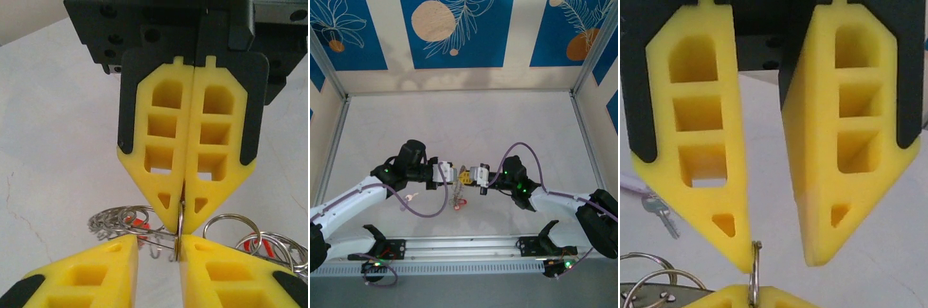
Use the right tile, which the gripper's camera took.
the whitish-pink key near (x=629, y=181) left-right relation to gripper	Left
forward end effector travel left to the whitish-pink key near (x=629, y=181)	226 mm
